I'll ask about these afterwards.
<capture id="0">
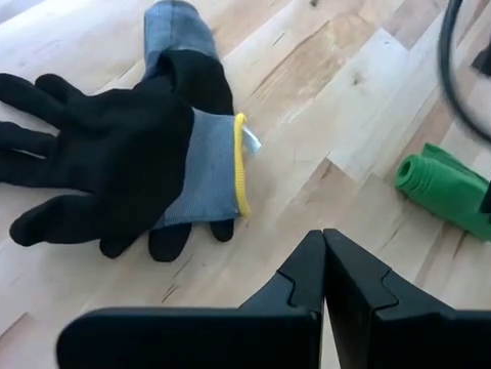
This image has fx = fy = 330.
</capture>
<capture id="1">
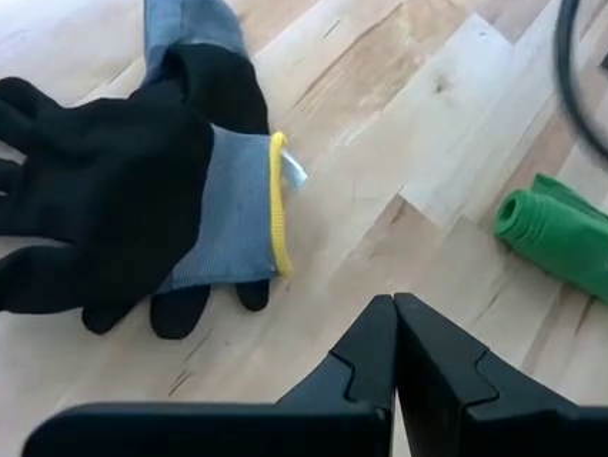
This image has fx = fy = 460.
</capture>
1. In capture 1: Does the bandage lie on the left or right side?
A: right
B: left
A
